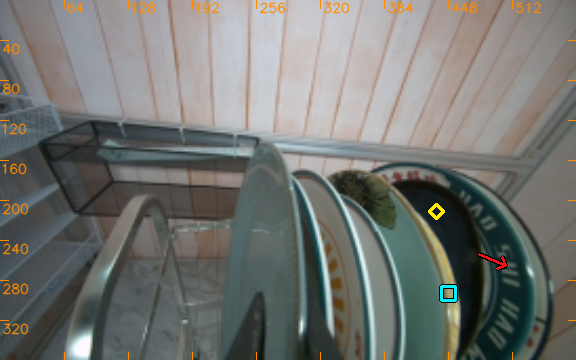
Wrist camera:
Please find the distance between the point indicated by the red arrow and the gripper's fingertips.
About 18.4 cm
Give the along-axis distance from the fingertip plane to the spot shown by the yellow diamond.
About 10.2 cm
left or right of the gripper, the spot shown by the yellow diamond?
Right
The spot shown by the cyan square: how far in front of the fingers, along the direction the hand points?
About 1.6 cm
